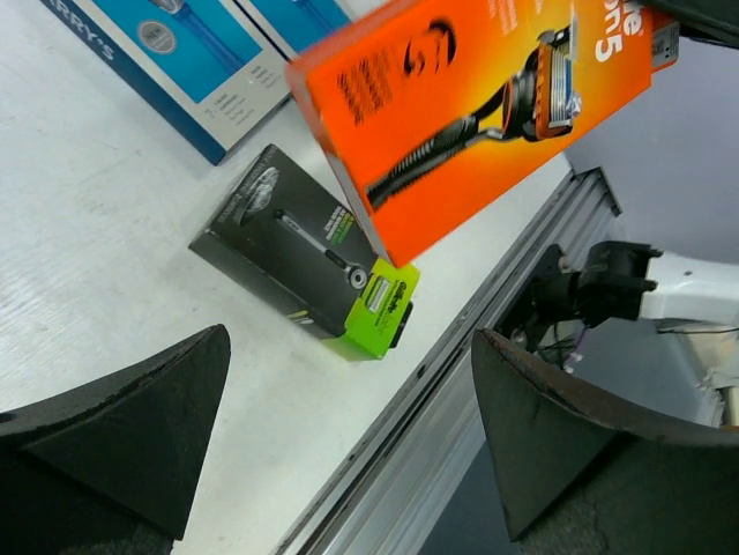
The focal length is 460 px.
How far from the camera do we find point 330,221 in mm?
384

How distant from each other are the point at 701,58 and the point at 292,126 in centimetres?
57.6

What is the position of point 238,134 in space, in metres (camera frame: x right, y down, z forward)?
(-0.105, -0.121, 0.370)

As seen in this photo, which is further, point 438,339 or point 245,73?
point 438,339

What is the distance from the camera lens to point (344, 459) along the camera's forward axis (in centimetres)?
41.7

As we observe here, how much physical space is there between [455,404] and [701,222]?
0.54 meters

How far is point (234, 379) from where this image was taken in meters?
0.37

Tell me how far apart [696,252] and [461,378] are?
0.53 metres

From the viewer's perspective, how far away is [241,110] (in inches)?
14.77

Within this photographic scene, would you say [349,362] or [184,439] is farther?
[349,362]

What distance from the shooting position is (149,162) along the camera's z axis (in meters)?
0.36

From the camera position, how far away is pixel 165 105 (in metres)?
0.36

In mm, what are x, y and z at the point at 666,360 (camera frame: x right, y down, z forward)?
(548, 142, 822)

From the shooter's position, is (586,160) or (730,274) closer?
(730,274)

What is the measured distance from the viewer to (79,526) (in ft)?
0.24

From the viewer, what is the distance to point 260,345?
1.274 feet

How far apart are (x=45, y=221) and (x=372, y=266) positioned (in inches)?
9.74
